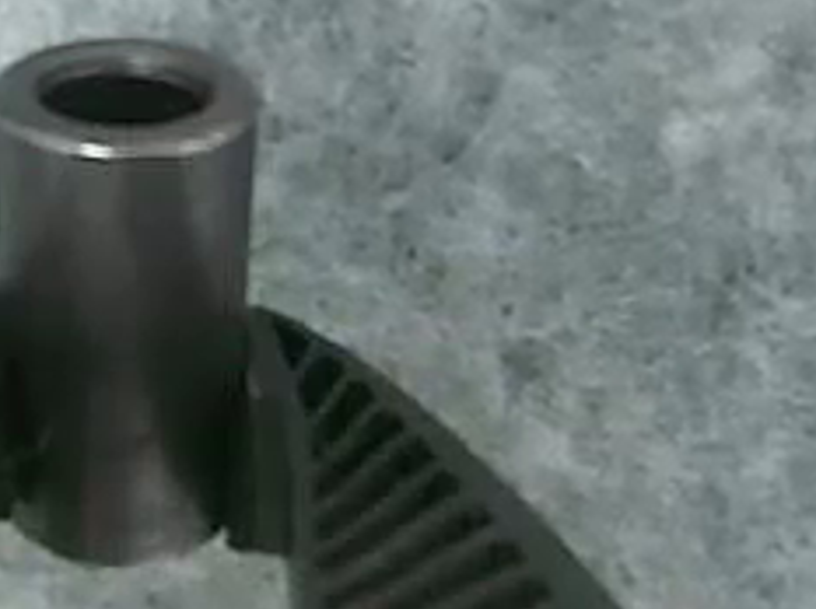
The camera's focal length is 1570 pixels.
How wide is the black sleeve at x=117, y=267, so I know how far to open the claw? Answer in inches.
To grasp the black sleeve at x=117, y=267, the gripper must open about 0.7 inches.

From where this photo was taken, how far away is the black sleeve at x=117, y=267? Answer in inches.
The z-distance from the camera to the black sleeve at x=117, y=267 is 4.4 inches.

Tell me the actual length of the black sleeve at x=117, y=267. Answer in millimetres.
Taking its longest dimension, the black sleeve at x=117, y=267 measures about 41 millimetres.

